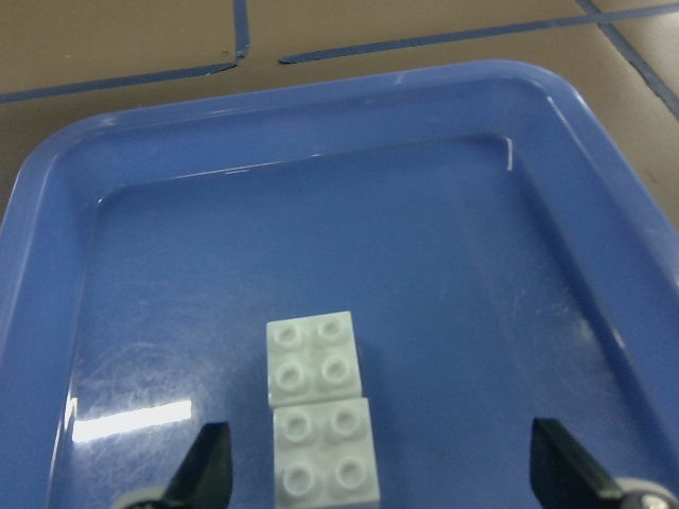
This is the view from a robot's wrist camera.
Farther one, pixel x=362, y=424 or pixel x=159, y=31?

pixel x=159, y=31

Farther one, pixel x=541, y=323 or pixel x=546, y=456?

pixel x=541, y=323

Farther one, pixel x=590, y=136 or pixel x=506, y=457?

pixel x=590, y=136

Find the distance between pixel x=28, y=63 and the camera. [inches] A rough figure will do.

13 in

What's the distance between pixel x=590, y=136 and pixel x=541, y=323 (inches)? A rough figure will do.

3 in

